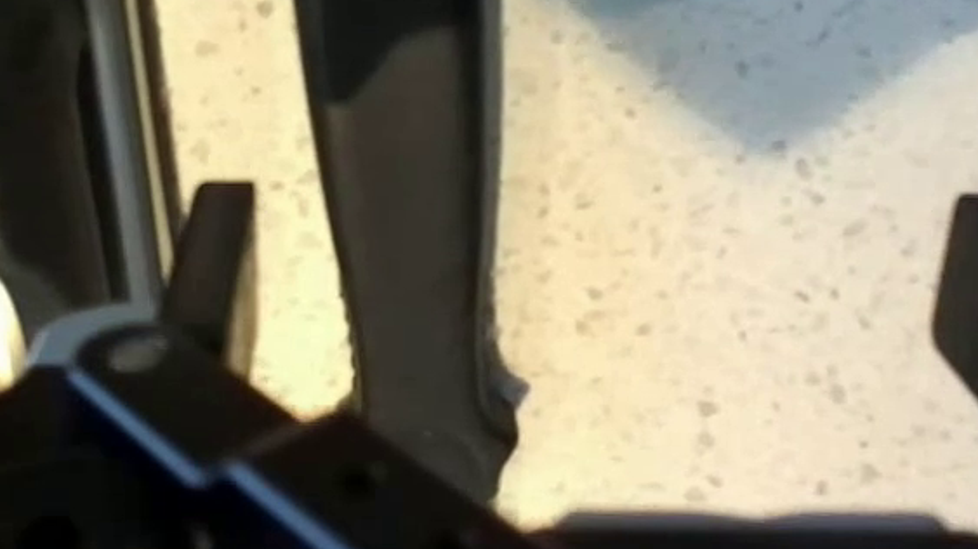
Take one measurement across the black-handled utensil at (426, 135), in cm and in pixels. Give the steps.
Real size ≈ 2.8 cm
Endpoints: (316, 147), (492, 129)
Size in the image = √((492 − 316)² + (147 − 129)²) = 177 px
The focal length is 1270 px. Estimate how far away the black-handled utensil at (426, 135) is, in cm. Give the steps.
Depth = focal length × real size ÷ size in the image = 1270 × 2.8 ÷ 177 = 20.1 cm
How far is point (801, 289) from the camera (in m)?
0.238
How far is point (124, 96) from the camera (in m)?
0.205
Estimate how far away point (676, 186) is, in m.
0.229
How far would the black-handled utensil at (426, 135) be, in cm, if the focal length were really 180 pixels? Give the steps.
Depth = focal length × real size ÷ size in the image = 180 × 2.8 ÷ 177 = 2.8 cm
